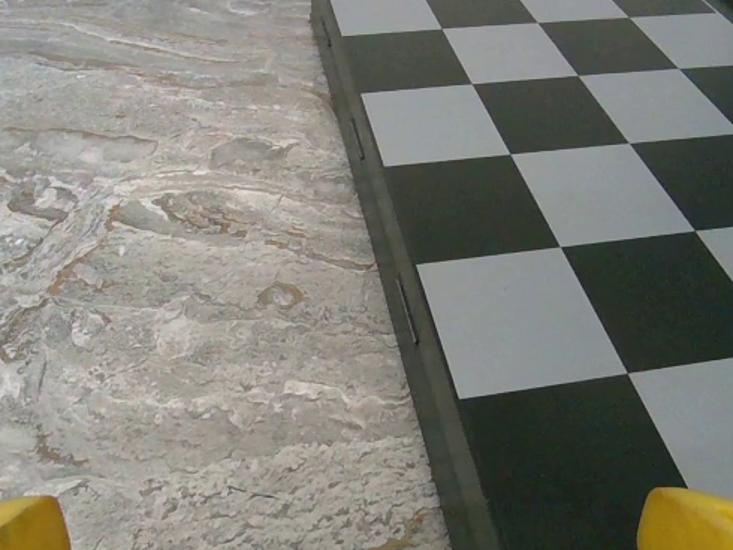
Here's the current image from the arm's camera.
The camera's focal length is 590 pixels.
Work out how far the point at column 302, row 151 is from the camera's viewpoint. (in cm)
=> ~24.6cm
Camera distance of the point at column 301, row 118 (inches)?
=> ~10.3in
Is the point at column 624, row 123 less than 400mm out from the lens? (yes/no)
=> yes
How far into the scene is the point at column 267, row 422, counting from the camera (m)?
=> ~0.165m
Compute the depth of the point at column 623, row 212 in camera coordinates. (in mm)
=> ~168mm
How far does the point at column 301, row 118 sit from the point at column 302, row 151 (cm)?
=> ~2.3cm
